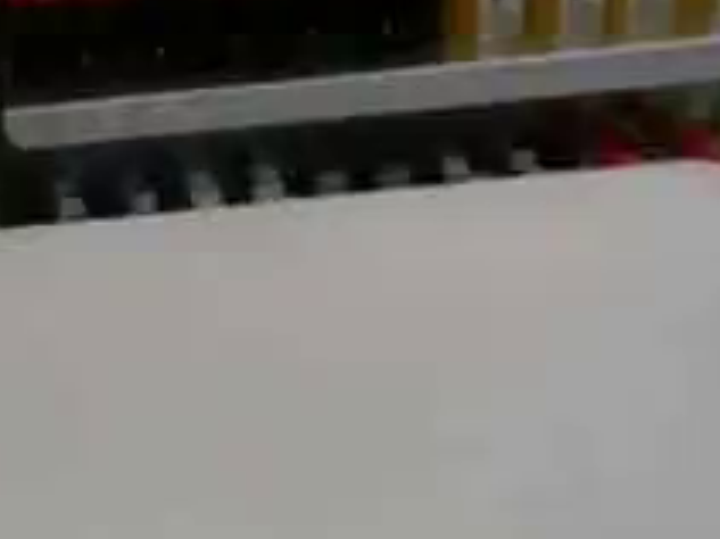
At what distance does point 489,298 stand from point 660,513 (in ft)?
0.555

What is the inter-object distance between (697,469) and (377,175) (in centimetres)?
96.1

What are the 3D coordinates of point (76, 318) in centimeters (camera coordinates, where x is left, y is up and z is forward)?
(13.2, -2.2, 51.8)

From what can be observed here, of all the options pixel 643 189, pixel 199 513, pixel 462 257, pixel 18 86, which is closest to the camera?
pixel 199 513

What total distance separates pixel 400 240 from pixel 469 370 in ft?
0.451

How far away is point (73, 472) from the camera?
0.398 m

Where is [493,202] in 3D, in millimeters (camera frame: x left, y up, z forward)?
(-68, 34, 646)

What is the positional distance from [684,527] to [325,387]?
0.475 ft

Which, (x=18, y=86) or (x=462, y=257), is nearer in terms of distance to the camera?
(x=462, y=257)

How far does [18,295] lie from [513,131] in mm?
925

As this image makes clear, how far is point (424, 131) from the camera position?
1.380 m

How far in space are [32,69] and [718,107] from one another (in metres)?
0.777

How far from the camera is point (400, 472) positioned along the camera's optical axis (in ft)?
1.330

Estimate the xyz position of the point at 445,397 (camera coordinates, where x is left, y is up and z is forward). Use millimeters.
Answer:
(-32, -51, 455)

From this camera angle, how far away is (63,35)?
1.093 meters

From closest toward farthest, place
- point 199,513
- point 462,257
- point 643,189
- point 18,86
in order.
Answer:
point 199,513 < point 462,257 < point 643,189 < point 18,86

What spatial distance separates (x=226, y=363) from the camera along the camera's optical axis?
477 mm

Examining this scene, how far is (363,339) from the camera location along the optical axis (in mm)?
498

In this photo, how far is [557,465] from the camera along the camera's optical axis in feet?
1.353

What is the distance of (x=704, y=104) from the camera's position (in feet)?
4.598

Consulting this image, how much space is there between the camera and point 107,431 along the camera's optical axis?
0.425 metres
